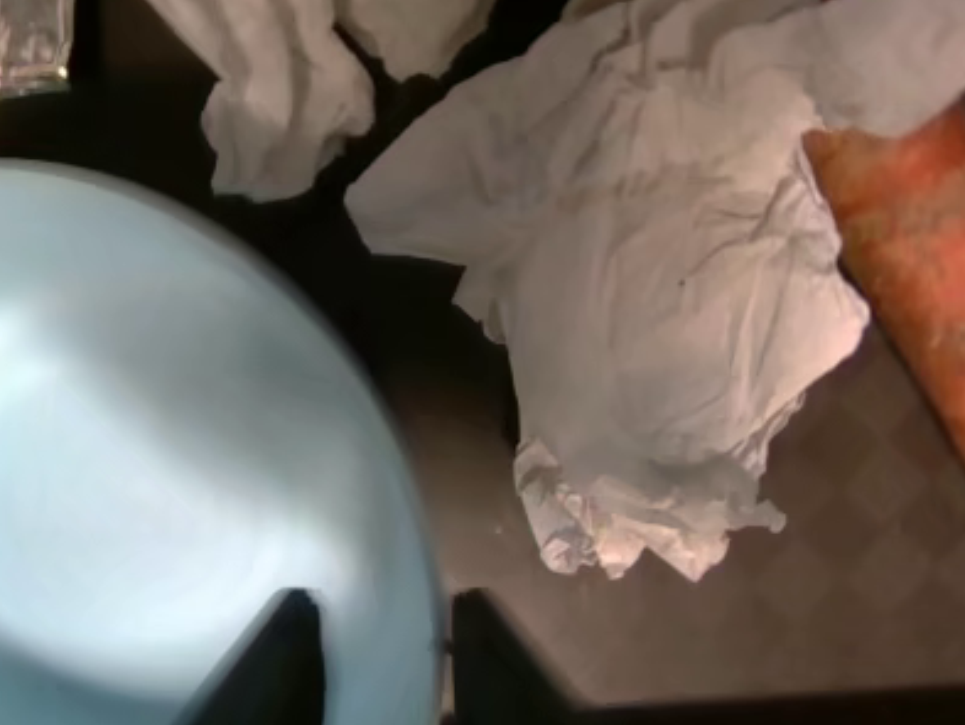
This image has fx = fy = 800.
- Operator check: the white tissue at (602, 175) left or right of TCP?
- right
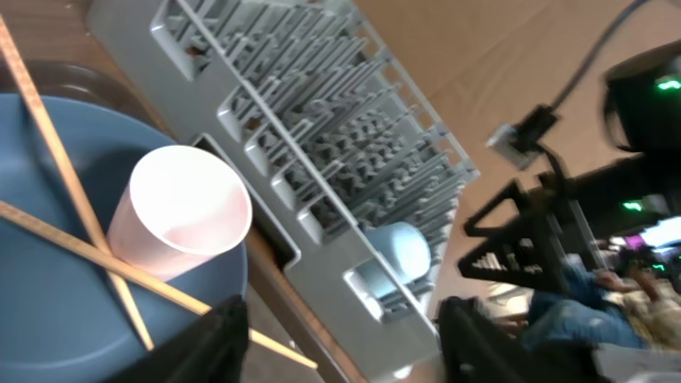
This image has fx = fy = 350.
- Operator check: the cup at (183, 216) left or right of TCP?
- left
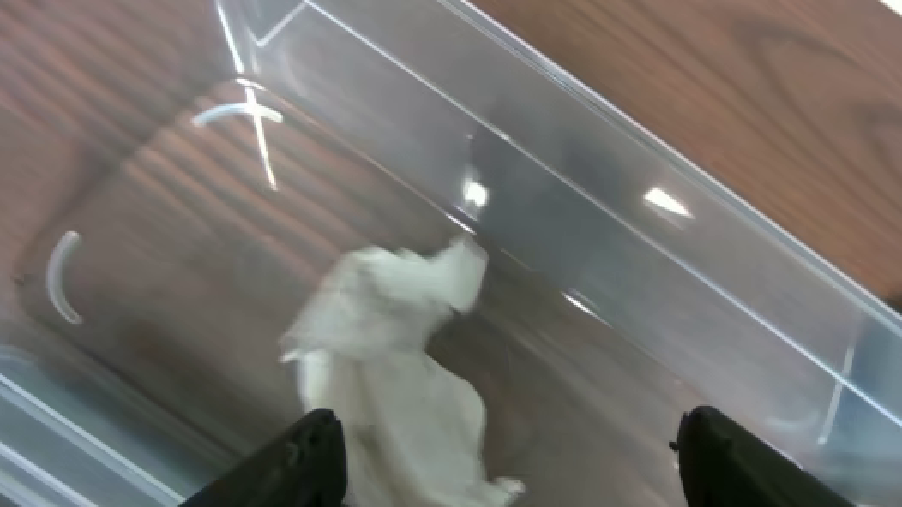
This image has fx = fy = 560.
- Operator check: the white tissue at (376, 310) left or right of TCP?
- left
